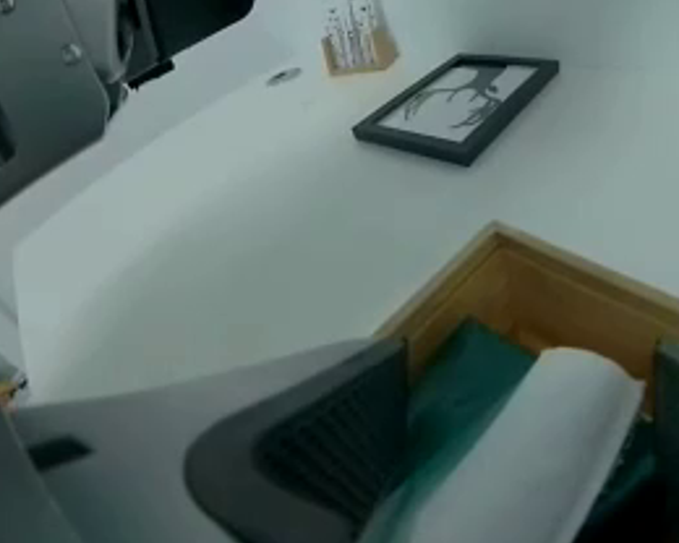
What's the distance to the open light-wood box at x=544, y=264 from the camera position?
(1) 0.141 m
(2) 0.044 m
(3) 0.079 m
1
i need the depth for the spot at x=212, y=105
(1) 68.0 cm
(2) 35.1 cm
1
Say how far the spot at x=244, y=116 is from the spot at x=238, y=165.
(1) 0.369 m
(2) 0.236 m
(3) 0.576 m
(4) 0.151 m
4
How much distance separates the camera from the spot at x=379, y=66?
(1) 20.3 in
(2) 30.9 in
1
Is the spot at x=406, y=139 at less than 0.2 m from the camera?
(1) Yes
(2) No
2
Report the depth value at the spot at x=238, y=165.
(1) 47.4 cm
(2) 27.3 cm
1
